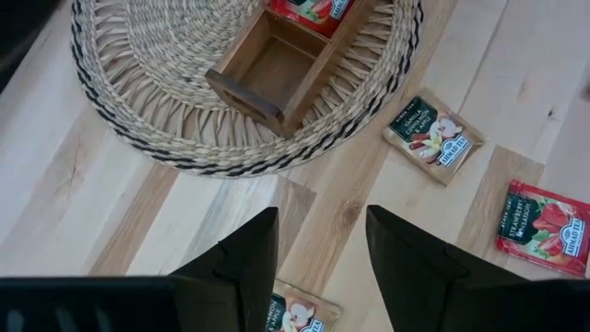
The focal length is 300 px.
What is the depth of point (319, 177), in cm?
28.5
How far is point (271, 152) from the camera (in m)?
0.287
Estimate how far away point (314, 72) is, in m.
0.245
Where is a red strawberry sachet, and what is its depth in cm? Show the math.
Pixel: (544, 231)
Opposite edges: (536, 262), (559, 195)
Apparent size = √((559 - 536)² + (262 - 195)²) = 71 px
True size ≈ 6.4 cm
Depth = focal length × true size / apparent size = 300 × 6.4 / 71 = 27.0 cm
